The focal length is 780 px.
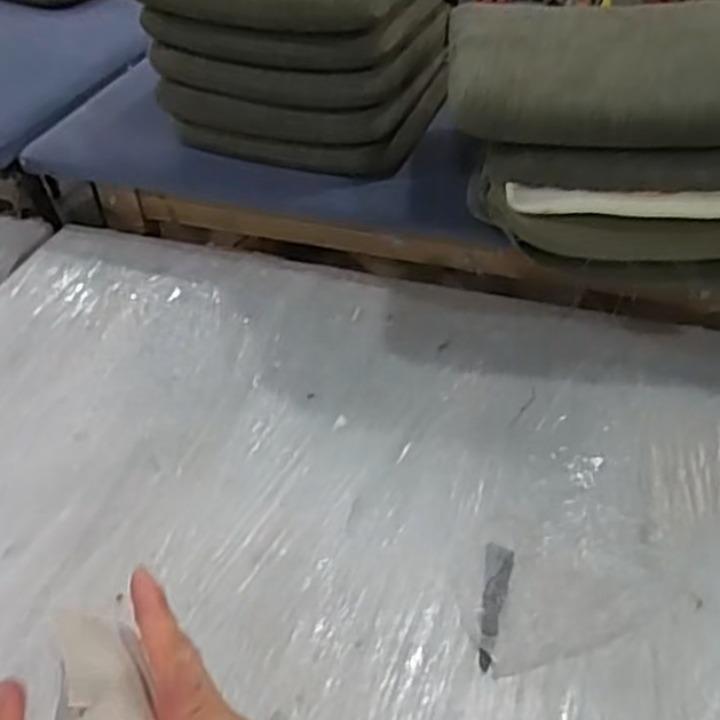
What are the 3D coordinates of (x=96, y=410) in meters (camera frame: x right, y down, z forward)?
(-0.378, 0.072, 1.131)

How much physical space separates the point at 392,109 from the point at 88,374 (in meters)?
0.65

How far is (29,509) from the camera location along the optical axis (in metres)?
1.02

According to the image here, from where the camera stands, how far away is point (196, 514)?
39.74 inches

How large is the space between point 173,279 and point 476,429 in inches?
23.96

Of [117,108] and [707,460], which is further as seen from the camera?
[117,108]

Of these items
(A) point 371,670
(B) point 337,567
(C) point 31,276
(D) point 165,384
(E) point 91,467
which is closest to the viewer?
(A) point 371,670

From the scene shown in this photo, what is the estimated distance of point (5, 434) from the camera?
3.676 ft

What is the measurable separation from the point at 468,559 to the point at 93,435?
54.2 cm

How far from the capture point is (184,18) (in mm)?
1257

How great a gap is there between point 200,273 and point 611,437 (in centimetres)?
74.3

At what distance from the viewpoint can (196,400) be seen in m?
1.15

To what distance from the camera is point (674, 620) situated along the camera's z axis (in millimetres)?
875

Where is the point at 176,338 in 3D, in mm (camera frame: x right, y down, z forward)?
(-291, -35, 1248)

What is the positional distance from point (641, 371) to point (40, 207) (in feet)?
3.96

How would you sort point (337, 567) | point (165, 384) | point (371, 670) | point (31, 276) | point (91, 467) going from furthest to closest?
point (31, 276) > point (165, 384) > point (91, 467) > point (337, 567) > point (371, 670)

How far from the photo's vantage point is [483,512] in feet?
3.25

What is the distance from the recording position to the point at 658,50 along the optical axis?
3.499 feet

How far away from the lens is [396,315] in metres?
1.27

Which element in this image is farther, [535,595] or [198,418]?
[198,418]

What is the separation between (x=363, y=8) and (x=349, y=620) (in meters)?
0.85

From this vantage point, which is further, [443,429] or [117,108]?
[117,108]

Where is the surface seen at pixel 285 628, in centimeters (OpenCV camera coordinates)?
(-8.4, 30.3, 88.5)
